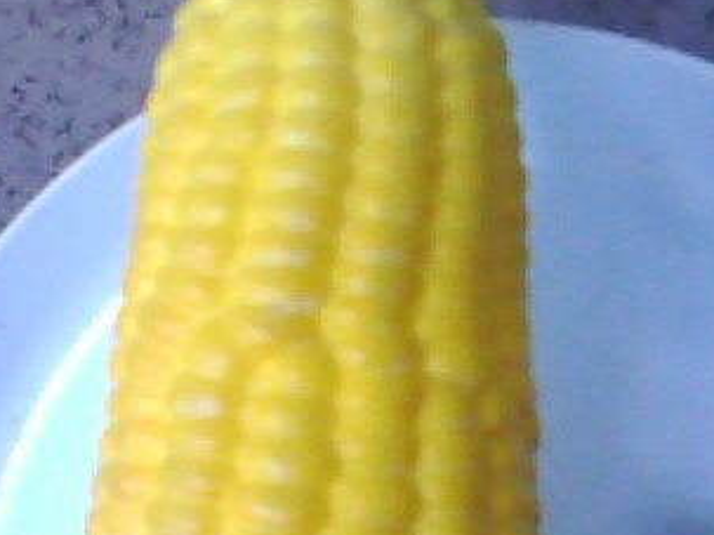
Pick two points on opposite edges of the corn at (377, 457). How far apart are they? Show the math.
Actual size ≈ 3.9 cm
Edge pixels: (103, 454), (534, 460)
Apparent size = √((534 - 103)² + (460 - 454)²) = 431 px
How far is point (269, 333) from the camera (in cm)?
9.7
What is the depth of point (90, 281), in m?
0.193
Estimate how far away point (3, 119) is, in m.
0.220
